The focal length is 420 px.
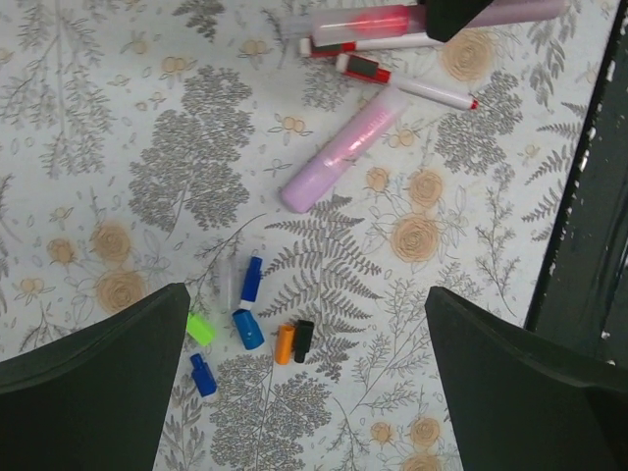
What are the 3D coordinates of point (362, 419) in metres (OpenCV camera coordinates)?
(0.042, 0.160, 0.364)

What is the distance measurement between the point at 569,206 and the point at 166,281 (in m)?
0.33

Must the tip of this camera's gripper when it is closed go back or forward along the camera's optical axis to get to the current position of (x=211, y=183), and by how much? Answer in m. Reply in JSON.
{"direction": "forward", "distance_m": 0.174}

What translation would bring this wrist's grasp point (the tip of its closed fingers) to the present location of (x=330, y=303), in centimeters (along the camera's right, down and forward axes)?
(1.5, 3.5, 19.6)

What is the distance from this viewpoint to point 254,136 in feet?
1.05

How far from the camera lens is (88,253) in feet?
1.07

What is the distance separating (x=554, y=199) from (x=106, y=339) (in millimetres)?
355

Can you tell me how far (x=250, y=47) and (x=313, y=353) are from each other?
9.63 inches

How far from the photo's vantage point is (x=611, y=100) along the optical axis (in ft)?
1.10

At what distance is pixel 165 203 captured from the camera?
32.3cm

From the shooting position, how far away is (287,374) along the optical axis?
13.88 inches

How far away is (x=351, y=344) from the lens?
352 mm

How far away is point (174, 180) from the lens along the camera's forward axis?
0.32 m

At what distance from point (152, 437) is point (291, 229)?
0.745 feet

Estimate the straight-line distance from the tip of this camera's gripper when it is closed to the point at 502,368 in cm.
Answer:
7.3

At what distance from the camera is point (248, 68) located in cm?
31.2

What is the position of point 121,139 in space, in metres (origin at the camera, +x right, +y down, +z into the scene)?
(-0.144, -0.071, 0.314)

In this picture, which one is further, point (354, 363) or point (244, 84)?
point (354, 363)

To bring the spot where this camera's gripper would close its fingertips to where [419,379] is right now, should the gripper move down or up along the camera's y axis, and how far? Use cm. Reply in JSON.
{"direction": "down", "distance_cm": 10.4}

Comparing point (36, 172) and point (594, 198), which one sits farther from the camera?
point (594, 198)

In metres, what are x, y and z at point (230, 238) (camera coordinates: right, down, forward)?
(-0.066, 0.003, 0.331)

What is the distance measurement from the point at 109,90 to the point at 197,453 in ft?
0.99

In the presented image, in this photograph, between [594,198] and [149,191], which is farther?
[594,198]

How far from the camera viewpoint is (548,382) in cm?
7.3

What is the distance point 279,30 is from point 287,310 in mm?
214
